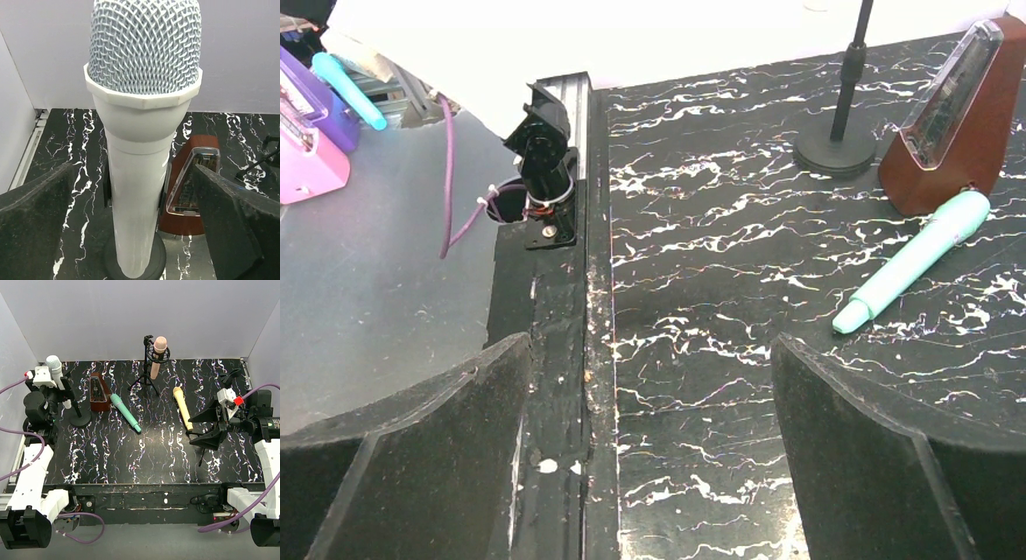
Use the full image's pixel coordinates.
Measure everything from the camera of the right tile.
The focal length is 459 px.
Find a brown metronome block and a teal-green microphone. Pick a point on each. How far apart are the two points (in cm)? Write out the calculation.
Brown metronome block: at (956, 129), depth ≈ 47.1 cm
Teal-green microphone: at (915, 263), depth ≈ 48.0 cm
Offset in the image plane ≈ 14.4 cm
Depth offset = 48.0 - 47.1 = 0.9 cm
Straight-line distance = √(offset in the image plane² + depth offset²) = √(14.4² + 0.9²) = 14.4 cm
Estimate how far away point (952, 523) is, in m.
0.061
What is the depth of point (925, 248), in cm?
48.5
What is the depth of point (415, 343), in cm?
54.7
